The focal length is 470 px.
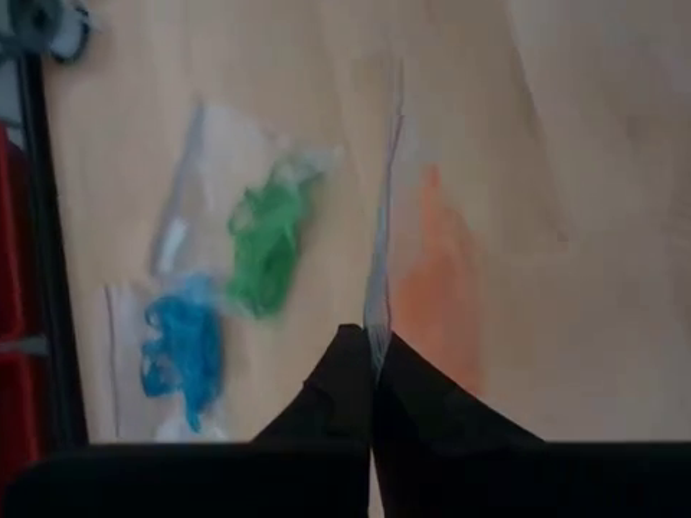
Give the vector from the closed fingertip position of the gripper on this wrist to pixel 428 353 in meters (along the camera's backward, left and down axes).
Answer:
(-0.218, -0.051, 0.046)

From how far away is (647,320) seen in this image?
27.7cm

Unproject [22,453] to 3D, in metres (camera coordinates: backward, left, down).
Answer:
(-1.121, 0.807, 0.487)

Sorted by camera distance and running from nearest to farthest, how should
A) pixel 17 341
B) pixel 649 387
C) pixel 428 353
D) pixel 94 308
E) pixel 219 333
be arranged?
pixel 649 387, pixel 428 353, pixel 219 333, pixel 94 308, pixel 17 341

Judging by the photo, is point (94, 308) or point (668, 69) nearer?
point (668, 69)

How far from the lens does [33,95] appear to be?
50.5 centimetres

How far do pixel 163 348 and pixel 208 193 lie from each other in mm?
144

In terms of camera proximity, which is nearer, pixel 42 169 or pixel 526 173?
pixel 526 173

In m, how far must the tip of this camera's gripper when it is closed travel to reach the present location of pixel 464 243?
0.226

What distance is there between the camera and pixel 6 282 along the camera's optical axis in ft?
3.628

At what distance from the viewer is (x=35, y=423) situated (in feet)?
3.594

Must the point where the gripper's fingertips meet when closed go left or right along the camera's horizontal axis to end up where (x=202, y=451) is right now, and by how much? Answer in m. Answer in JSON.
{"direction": "left", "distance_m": 0.017}

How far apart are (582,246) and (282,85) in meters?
0.258

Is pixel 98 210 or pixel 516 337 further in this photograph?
pixel 98 210

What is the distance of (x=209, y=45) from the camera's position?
0.419m

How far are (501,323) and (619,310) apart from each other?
0.068 metres

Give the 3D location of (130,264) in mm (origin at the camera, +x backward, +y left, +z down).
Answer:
(-446, 210, 5)

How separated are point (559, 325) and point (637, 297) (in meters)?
0.046

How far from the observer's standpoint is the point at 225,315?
397mm

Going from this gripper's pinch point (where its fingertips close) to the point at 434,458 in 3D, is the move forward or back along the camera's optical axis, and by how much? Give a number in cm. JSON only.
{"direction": "back", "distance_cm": 5.1}

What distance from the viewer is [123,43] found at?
465 mm

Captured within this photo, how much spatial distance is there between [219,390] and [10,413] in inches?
41.79

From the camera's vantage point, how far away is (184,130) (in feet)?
1.399

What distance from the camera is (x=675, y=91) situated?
278 millimetres

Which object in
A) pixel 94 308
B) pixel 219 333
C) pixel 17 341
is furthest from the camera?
pixel 17 341

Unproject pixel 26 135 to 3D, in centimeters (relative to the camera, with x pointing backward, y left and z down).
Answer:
(-49.7, 35.0, -13.5)

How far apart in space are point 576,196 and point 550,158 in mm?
29
